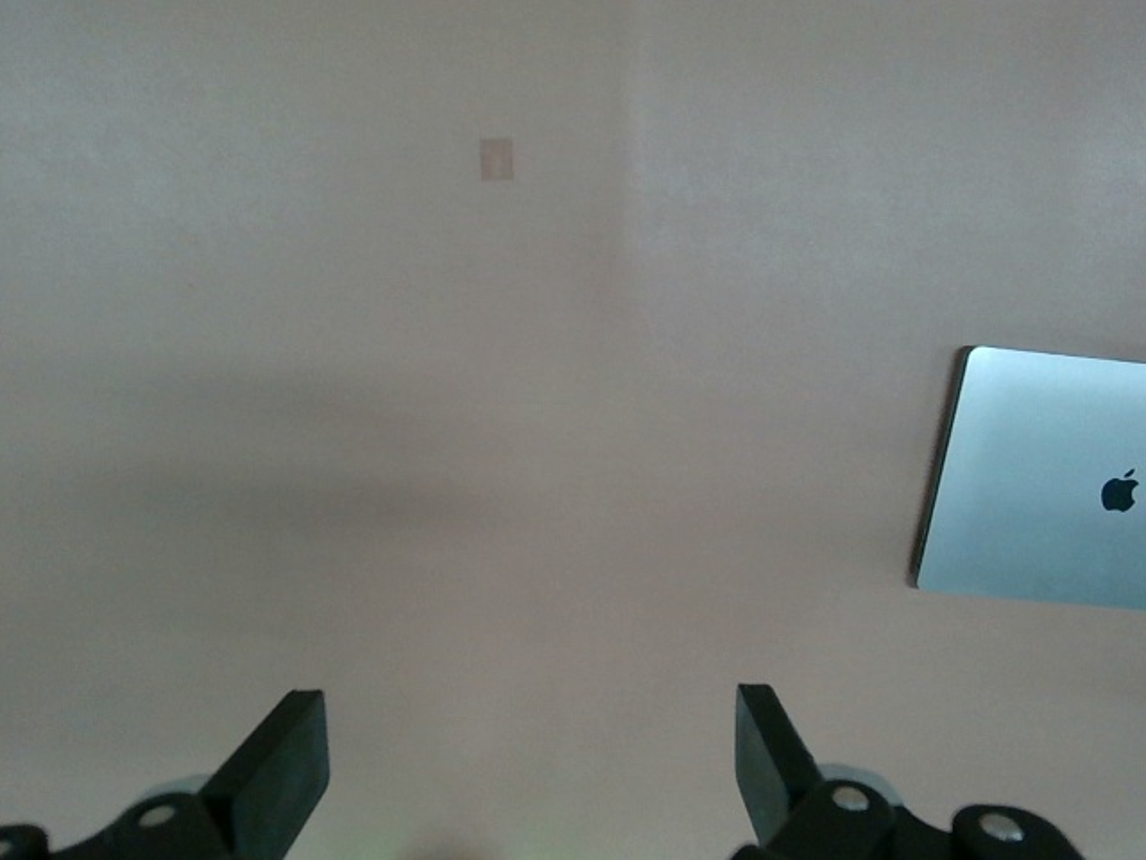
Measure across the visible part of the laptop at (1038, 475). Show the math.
Actual span ~ 21.2 cm
Edges: (1028, 599), (1049, 353)
Span in pixels = sqrt((1049 - 1028)**2 + (599 - 353)**2) = 247 px
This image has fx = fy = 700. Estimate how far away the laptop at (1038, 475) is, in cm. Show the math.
Depth = focal length * actual span / span in pixels = 700 * 21.2 / 247 = 60.1 cm
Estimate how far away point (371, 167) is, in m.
0.51
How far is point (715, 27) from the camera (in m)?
0.50
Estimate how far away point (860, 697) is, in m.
0.62
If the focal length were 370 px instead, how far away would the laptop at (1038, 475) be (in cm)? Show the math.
Depth = focal length * actual span / span in pixels = 370 * 21.2 / 247 = 31.8 cm
